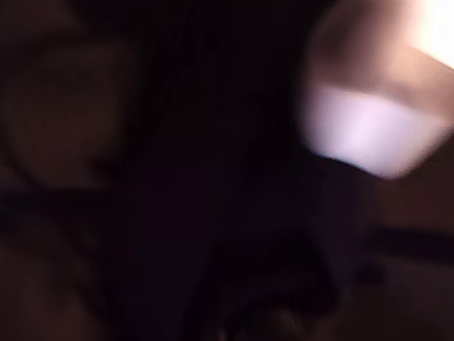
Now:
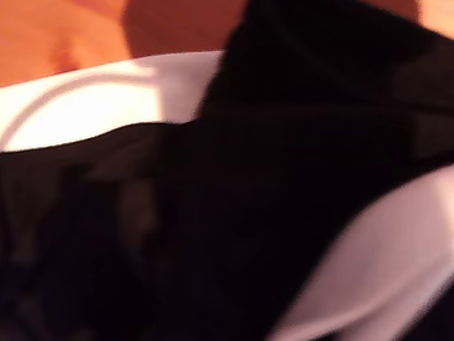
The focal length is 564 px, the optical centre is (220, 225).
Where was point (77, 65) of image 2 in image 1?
out of view
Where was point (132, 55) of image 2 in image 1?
out of view
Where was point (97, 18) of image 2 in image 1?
out of view
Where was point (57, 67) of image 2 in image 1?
out of view
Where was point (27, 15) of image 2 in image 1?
out of view
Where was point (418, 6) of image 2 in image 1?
out of view
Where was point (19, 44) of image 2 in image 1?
out of view
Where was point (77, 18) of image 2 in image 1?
out of view
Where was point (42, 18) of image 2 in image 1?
out of view
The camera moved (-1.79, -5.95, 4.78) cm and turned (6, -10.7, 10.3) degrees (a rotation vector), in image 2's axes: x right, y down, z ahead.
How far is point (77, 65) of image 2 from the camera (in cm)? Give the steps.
Same point in image 1: out of view, so can't triangulate
Estimated depth ≈ 21.2 cm
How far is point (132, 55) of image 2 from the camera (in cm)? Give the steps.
Same point in image 1: out of view, so can't triangulate
Estimated depth ≈ 20.6 cm
